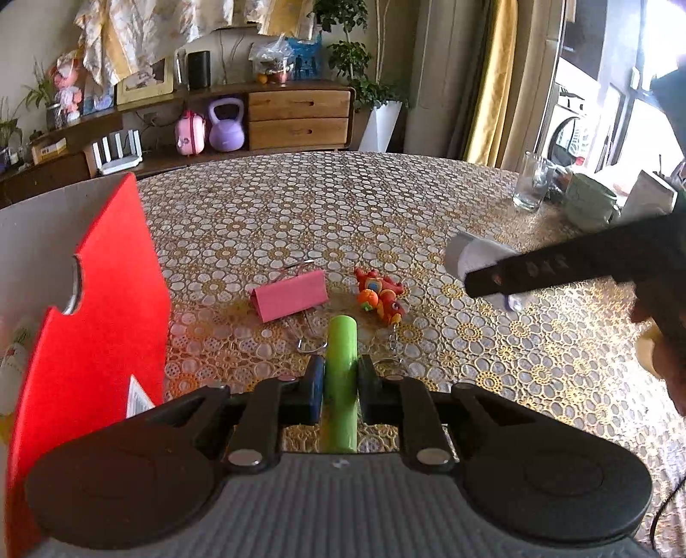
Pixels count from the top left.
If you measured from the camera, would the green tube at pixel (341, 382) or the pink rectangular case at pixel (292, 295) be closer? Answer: green tube
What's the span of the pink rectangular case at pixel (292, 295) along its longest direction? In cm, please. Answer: 5.2
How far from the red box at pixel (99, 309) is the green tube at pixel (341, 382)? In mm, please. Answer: 108
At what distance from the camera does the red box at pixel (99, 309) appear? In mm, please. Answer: 104
